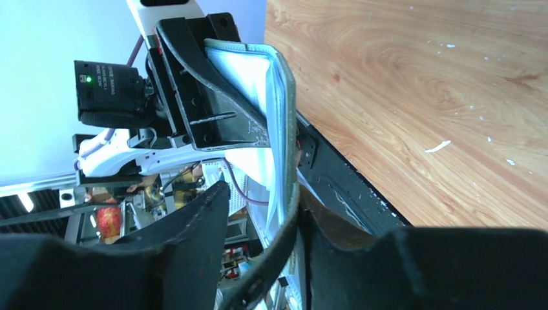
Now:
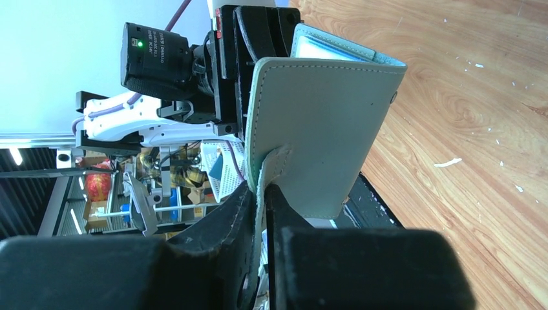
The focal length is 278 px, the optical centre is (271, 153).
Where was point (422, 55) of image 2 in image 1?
[396, 44]
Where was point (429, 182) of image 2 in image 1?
[423, 169]
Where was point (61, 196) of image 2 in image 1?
[74, 235]
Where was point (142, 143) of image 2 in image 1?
[141, 172]
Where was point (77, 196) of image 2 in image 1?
[90, 235]
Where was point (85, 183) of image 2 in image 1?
[97, 220]
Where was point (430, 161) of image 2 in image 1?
[421, 148]
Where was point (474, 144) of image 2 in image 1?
[460, 124]
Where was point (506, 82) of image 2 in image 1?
[479, 57]
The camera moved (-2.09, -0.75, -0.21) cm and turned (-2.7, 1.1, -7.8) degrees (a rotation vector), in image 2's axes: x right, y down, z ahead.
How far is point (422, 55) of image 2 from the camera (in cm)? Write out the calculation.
In image 1: (396, 44)
Lens distortion: small
Without the rotation = (396, 44) rotated by (2.7, -1.1, 7.8) degrees = (406, 48)
Shift in x = 406 − 422 = -16 px
Pixels from centre = 406 − 271 = 135 px
Depth = (focal length × move right − pixels from centre × move ahead) ÷ shift = (278 × (-2.09) − 135 × (-0.21)) ÷ (-16) = (-581.02 − (-28.35)) ÷ (-16) = -552.67 ÷ (-16) = 34.5 cm
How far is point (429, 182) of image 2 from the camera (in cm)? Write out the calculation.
In image 1: (423, 169)
Lens distortion: small
Without the rotation = (423, 169) rotated by (2.7, -1.1, 7.8) degrees = (413, 176)
Shift in x = 413 − 429 = -16 px
Pixels from centre = 413 − 271 = 142 px
Depth = (focal length × move right − pixels from centre × move ahead) ÷ shift = (278 × (-2.09) − 142 × (-0.21)) ÷ (-16) = (-581.02 − (-29.82)) ÷ (-16) = -551.2 ÷ (-16) = 34.5 cm
